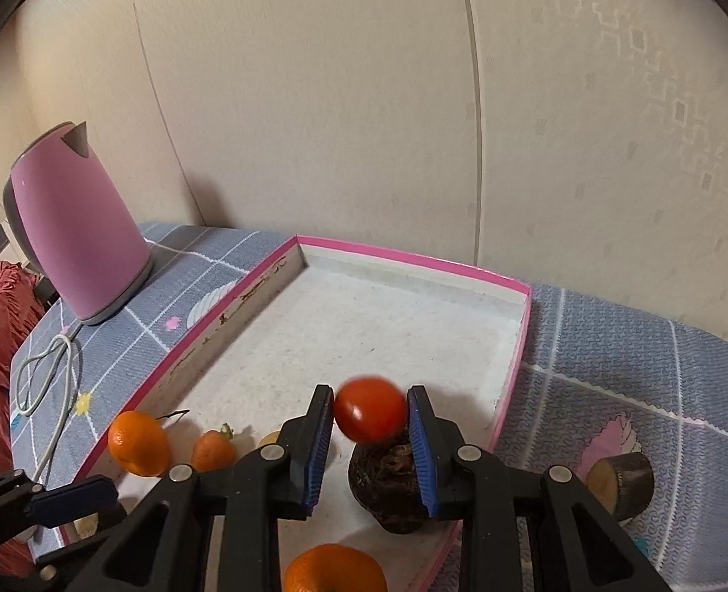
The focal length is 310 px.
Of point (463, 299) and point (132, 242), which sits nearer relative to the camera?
point (463, 299)

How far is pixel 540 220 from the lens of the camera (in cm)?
18.5

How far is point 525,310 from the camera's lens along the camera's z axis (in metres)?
0.154

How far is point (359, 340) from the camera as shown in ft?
0.623

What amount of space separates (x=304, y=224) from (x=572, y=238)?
9.78 inches

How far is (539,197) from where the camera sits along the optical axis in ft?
0.574

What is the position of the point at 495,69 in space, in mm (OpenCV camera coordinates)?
(78, -138, 135)

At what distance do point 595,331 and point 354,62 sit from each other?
0.248 meters

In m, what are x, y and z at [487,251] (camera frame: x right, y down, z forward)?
(0.097, -0.036, 0.225)

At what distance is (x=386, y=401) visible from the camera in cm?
10.7

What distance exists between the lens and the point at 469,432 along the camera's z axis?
0.440 ft

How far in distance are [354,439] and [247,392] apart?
9.4 cm

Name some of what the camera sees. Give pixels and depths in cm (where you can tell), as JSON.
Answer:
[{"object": "red tomato", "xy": [370, 410], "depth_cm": 10.5}, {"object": "cut wooden stub", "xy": [621, 485]}]

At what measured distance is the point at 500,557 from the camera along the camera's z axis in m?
0.039

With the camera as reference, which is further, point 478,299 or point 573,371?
point 478,299

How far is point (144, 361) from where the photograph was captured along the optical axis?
0.210m

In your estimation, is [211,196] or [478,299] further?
[211,196]

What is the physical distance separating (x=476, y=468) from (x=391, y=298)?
0.152 metres
